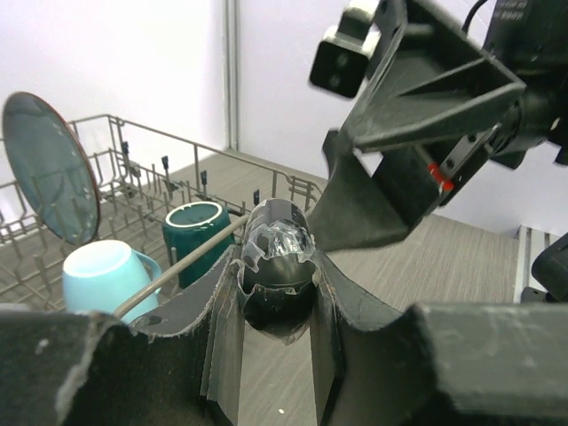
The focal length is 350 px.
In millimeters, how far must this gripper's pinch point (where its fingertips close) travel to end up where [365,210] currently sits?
96

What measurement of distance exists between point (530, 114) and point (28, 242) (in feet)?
2.111

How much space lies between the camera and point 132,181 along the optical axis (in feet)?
2.147

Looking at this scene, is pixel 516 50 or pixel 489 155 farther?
pixel 516 50

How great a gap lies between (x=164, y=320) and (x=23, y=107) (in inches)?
19.29

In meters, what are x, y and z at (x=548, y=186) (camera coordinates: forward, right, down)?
(0.631, 0.482, -0.051)

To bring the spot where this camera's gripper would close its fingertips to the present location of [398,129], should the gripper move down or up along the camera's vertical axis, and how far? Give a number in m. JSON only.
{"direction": "up", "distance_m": 0.052}

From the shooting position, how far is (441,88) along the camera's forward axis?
0.158m

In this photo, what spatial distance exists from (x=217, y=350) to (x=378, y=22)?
0.664ft

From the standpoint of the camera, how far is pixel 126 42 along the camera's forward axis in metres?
0.645

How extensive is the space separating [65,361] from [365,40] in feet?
0.895

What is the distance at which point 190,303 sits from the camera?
3.43 inches

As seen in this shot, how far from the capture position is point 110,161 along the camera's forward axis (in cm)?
67.4

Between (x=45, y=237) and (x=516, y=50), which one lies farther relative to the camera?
(x=45, y=237)

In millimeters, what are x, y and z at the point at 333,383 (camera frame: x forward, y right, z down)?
(72, 10, 35)

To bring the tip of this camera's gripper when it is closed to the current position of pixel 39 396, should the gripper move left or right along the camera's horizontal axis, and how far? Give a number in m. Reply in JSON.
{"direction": "left", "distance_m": 0.018}

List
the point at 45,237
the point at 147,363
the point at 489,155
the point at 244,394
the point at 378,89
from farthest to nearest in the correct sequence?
the point at 45,237 > the point at 244,394 > the point at 489,155 > the point at 378,89 > the point at 147,363

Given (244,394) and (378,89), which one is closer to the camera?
(378,89)

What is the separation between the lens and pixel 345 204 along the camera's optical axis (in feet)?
0.733

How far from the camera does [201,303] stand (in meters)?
0.086

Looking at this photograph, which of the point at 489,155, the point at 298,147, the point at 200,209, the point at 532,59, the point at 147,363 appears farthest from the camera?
the point at 298,147

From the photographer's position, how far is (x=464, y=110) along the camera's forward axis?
143mm

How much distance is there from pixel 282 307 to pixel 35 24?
25.32 inches

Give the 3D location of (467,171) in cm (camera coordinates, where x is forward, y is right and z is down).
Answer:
(19.7, 10.4, -2.5)

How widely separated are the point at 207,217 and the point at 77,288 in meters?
0.158

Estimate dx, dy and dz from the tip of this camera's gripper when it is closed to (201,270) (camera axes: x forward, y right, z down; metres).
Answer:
(0.265, -0.095, 0.048)

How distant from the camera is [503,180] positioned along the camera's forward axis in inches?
26.16
